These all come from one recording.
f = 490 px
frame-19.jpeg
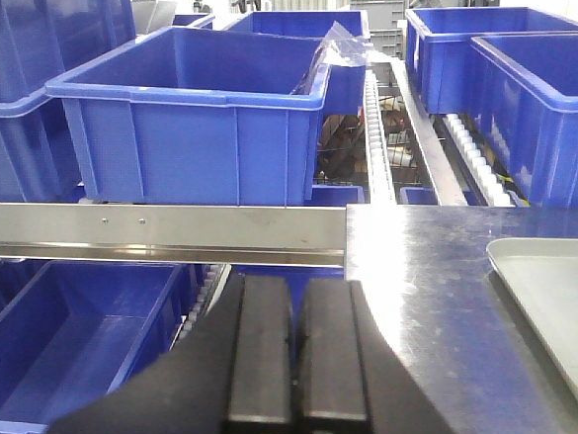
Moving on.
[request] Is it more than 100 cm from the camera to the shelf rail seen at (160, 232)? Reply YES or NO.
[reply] NO.
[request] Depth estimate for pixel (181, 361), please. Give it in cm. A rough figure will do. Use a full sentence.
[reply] Measured from the camera, pixel (181, 361) is 8 cm away.
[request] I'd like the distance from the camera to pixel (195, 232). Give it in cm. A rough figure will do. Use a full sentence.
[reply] The z-distance from the camera to pixel (195, 232) is 68 cm.
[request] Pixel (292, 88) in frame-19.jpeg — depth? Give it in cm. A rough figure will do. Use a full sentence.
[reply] The photo places pixel (292, 88) in frame-19.jpeg at a depth of 99 cm.
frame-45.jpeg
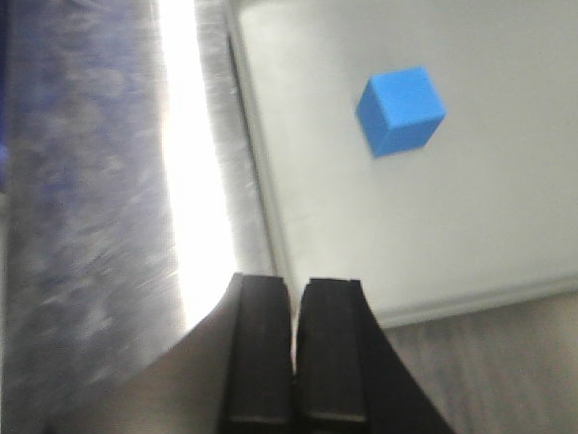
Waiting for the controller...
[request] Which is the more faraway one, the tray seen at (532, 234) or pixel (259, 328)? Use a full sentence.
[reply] Ranking the tray seen at (532, 234) and pixel (259, 328) by depth, the farther comes out as the tray seen at (532, 234).
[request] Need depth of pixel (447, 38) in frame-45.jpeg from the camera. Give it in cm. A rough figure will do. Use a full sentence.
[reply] In camera coordinates, pixel (447, 38) in frame-45.jpeg has a depth of 35 cm.
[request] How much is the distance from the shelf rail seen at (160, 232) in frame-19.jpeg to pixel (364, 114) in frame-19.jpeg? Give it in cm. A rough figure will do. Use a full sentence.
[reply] Between the shelf rail seen at (160, 232) in frame-19.jpeg and pixel (364, 114) in frame-19.jpeg, the distance is 61 cm.
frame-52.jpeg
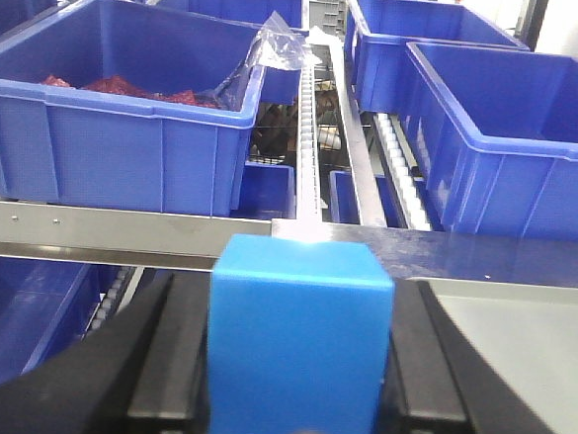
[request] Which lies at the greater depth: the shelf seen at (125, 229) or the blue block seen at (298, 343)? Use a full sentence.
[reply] Of the shelf seen at (125, 229) and the blue block seen at (298, 343), the more distant from the viewpoint is the shelf.
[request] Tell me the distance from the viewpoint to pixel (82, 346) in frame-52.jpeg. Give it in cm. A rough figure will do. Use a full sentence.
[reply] The camera is separated from pixel (82, 346) in frame-52.jpeg by 9 cm.
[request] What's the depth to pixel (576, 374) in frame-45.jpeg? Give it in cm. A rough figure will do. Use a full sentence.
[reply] The estimated depth of pixel (576, 374) in frame-45.jpeg from the camera is 26 cm.
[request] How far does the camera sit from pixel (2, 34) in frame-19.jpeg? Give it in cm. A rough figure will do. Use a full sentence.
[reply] Pixel (2, 34) in frame-19.jpeg appears at a camera distance of 60 cm.
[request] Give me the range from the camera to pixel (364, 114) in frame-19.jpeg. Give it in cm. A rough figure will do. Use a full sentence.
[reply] The depth of pixel (364, 114) in frame-19.jpeg is 111 cm.
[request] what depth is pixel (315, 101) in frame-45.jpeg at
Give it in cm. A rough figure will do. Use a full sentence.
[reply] The camera is separated from pixel (315, 101) in frame-45.jpeg by 31 cm.
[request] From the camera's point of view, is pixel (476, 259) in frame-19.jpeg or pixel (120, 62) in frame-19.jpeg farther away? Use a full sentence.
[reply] Comparing pixel (120, 62) in frame-19.jpeg with pixel (476, 259) in frame-19.jpeg, the object at greater depth is pixel (120, 62) in frame-19.jpeg.
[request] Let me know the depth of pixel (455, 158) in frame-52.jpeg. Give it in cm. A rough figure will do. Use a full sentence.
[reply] The depth at pixel (455, 158) in frame-52.jpeg is 67 cm.
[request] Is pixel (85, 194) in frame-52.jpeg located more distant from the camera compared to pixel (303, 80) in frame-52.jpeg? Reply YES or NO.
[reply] NO.
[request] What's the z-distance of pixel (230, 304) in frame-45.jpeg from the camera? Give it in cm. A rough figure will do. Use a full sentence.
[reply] Pixel (230, 304) in frame-45.jpeg is at a depth of 10 cm.
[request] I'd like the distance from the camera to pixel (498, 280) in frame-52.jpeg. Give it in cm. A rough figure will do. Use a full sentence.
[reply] In camera coordinates, pixel (498, 280) in frame-52.jpeg has a depth of 56 cm.
